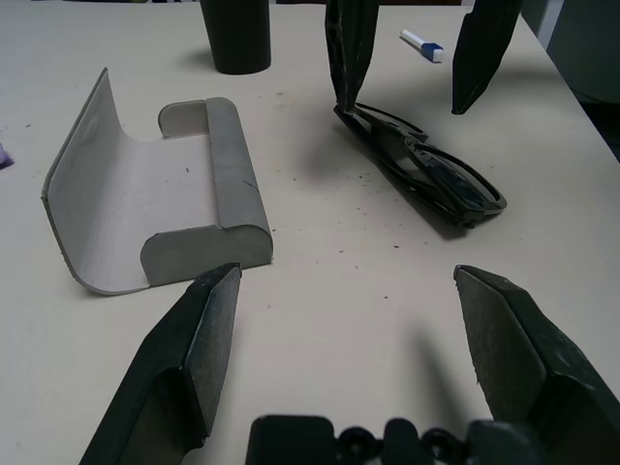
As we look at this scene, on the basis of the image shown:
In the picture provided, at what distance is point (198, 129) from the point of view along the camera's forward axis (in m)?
0.273

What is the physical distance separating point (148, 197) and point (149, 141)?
0.242ft

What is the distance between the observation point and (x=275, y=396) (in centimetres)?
12.7

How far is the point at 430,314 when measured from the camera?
14.9 cm

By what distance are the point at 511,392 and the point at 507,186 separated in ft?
0.525

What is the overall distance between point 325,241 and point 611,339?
0.119 m

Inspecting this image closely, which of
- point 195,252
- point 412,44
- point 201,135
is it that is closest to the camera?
point 195,252

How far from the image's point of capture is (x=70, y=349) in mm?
144

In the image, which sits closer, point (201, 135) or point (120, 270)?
point (120, 270)

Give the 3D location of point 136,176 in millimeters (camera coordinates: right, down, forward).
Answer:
(-110, -38, 237)

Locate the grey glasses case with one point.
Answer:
(155,194)

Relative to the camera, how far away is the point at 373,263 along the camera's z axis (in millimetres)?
172

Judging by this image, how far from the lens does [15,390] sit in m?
0.132

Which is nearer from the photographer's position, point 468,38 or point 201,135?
point 468,38

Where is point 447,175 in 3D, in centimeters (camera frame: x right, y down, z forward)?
(7.0, -3.1, 19.3)

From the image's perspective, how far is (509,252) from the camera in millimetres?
173

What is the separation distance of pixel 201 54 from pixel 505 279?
0.447 metres

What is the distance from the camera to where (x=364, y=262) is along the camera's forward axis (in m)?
0.173
